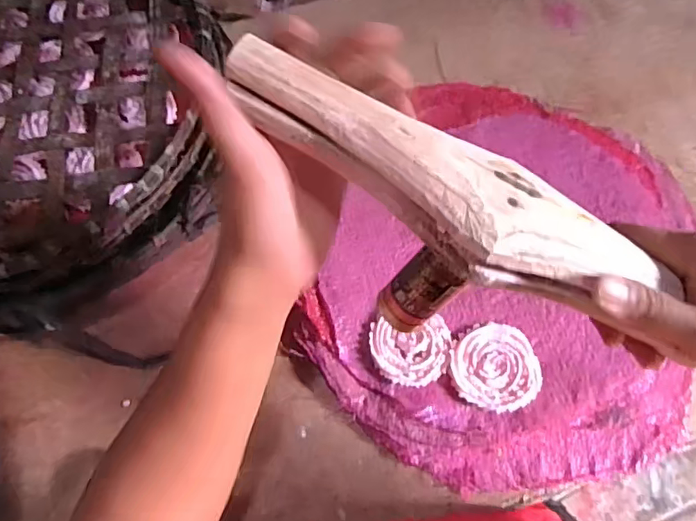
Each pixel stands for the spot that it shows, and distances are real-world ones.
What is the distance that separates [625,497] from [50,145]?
111.0cm

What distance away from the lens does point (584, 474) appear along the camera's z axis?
1.547 feet

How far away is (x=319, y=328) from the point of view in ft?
1.723

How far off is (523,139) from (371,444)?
14.24 inches

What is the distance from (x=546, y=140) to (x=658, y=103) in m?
0.146

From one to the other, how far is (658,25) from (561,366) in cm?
45.5

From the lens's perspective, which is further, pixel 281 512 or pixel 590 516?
pixel 590 516

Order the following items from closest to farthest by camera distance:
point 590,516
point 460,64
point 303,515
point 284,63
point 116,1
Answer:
point 284,63, point 303,515, point 116,1, point 460,64, point 590,516

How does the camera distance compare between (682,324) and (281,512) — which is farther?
(281,512)

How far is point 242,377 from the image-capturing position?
0.312 metres

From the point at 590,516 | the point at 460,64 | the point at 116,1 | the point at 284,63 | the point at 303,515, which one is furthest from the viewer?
the point at 590,516

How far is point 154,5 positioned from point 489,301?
45.4cm

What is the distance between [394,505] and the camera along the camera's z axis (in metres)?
0.476

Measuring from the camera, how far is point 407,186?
0.256m

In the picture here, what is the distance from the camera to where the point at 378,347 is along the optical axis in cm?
51.5

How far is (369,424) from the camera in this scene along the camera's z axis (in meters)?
0.498

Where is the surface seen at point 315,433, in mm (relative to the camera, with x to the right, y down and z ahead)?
(-30, 158, 502)

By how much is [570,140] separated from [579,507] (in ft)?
2.525

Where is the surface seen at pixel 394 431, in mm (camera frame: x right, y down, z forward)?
(41, 154, 491)

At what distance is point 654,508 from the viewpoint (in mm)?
1019

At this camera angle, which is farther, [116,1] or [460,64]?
[460,64]

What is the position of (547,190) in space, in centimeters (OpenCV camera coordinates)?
(10.1, -3.6, 27.8)

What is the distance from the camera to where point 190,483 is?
329mm
